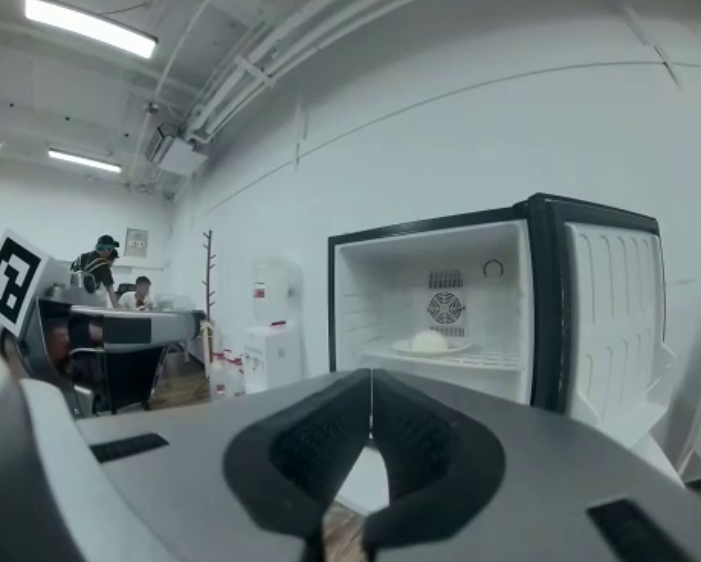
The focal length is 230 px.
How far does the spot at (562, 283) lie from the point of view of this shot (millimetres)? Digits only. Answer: 225
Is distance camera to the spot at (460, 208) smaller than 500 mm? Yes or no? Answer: no
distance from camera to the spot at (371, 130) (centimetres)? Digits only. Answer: 123.5
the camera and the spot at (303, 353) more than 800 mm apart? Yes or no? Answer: yes
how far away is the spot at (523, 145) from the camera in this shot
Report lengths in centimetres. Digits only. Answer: 75.5
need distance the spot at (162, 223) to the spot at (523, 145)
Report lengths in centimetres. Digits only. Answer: 555.3
